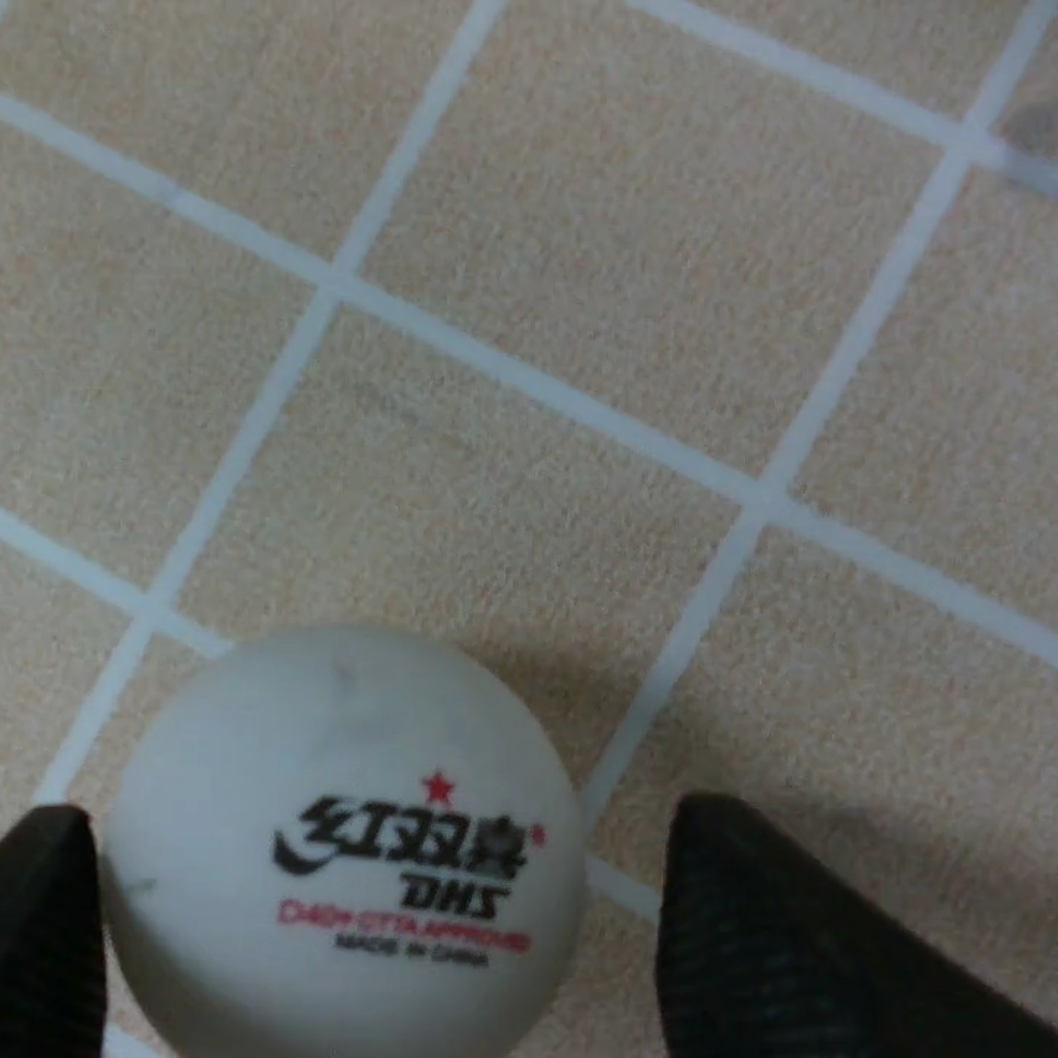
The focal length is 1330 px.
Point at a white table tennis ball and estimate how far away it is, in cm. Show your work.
Location: (344, 842)
Edge pixels: (103, 841), (584, 841)
Size in pixels = 584 - 103 = 481 px
Actual size ≈ 3.6 cm
Distance = focal length · actual size / size in pixels = 1330 · 3.6 / 481 = 10.0 cm
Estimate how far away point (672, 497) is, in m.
0.132
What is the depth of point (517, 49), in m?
0.138
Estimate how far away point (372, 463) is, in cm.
13.6
